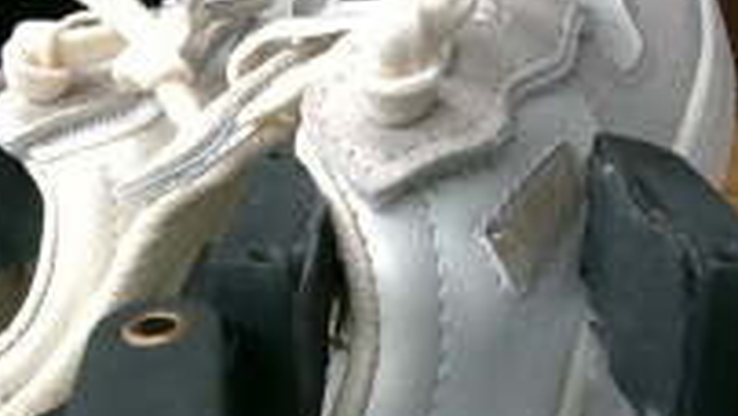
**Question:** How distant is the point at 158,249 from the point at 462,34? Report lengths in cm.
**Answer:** 5.4

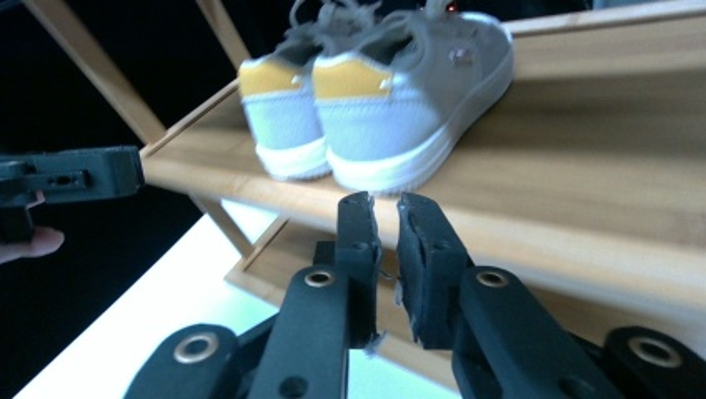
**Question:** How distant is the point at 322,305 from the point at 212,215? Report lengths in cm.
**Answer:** 37.7

